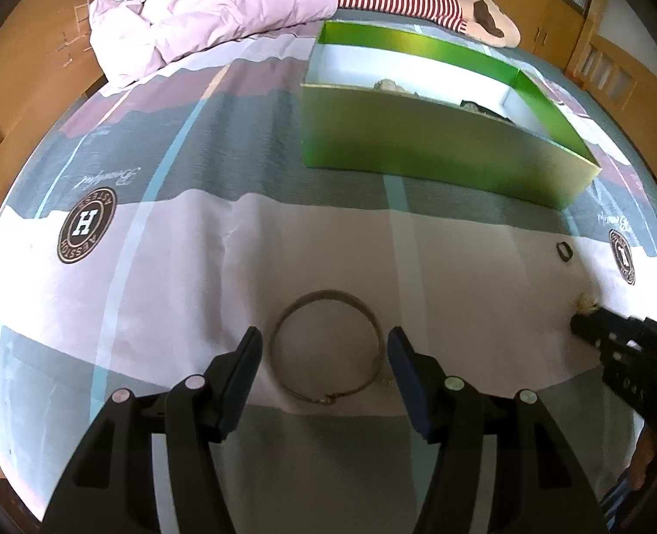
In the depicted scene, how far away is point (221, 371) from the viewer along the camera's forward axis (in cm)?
8.1

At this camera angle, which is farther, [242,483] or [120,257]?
[120,257]

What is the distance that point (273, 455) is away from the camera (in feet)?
0.36

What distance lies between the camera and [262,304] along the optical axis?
0.480 feet

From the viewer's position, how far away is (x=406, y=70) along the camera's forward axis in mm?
267

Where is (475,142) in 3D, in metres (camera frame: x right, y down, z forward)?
(0.105, -0.088, 0.154)

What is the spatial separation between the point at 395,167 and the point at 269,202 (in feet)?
0.32

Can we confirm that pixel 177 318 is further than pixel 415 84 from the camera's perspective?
No

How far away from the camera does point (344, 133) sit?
164 millimetres

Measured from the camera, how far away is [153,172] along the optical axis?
7.50 inches

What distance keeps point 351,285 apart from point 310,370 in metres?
0.05

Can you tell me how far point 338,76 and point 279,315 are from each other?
29.2cm

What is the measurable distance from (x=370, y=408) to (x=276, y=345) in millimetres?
62

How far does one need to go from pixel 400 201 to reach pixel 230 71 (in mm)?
302

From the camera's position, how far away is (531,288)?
0.526ft

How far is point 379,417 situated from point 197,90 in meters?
0.39

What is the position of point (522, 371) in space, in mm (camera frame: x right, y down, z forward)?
(130, 70, 133)

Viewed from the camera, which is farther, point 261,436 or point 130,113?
point 130,113

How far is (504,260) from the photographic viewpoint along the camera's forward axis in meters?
0.17

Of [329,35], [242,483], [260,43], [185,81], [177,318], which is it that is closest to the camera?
[242,483]

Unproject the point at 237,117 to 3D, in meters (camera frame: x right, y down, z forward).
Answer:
(-0.090, -0.148, 0.224)

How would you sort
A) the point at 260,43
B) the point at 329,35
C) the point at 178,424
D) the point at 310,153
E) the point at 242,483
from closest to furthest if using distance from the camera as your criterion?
the point at 178,424 → the point at 242,483 → the point at 310,153 → the point at 329,35 → the point at 260,43

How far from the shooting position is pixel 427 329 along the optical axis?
0.479 ft
